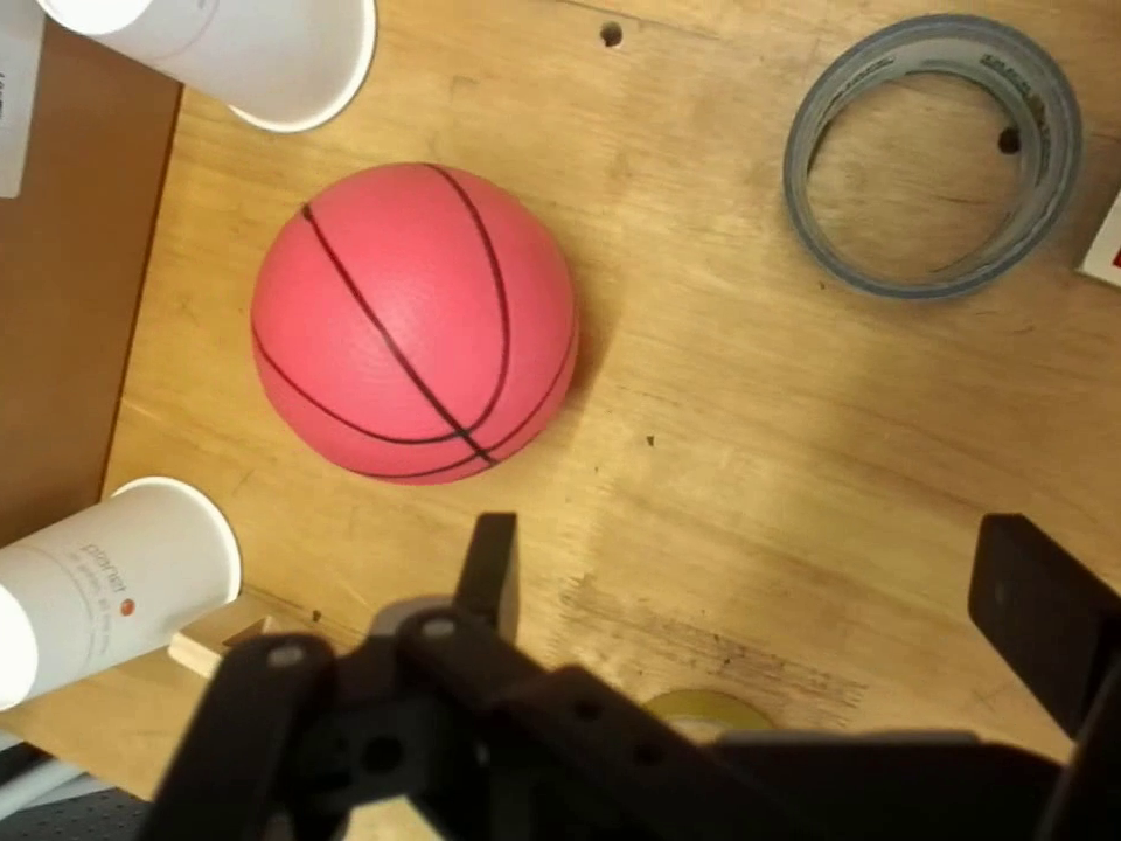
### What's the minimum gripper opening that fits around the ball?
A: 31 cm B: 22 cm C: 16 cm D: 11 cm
D

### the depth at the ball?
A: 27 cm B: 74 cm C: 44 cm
A

